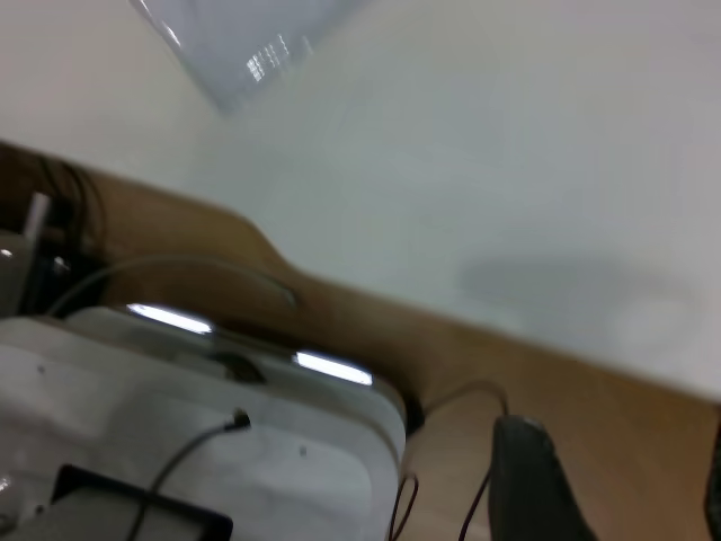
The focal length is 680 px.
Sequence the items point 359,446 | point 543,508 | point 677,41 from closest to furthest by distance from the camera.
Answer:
1. point 543,508
2. point 677,41
3. point 359,446

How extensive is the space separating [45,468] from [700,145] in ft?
2.28

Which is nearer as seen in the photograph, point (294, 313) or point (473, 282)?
point (473, 282)

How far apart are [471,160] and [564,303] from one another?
10.7 centimetres

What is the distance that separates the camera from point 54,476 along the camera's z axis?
2.459 ft

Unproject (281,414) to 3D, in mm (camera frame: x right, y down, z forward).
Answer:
(-78, 146, 727)

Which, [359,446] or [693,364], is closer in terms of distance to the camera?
[693,364]

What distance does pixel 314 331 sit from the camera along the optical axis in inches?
47.49

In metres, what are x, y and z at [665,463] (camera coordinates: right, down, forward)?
(0.514, 0.310, 1.144)

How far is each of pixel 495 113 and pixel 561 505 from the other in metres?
0.36

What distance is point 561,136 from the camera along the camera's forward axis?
1.390ft

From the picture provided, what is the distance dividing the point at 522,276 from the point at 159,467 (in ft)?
1.59

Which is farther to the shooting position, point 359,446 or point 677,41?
point 359,446

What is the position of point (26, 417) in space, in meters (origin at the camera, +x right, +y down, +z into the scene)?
(-0.355, 0.153, 0.750)

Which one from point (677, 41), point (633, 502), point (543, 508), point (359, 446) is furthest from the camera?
point (633, 502)

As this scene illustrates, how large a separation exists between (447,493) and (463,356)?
0.24 metres

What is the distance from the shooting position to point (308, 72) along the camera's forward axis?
0.44 meters

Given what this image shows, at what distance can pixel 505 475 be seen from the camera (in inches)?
4.14

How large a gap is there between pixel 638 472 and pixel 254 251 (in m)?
0.75

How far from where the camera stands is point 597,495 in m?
1.17

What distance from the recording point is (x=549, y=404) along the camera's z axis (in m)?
1.16

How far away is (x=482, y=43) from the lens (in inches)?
16.78

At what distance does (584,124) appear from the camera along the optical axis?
0.42m
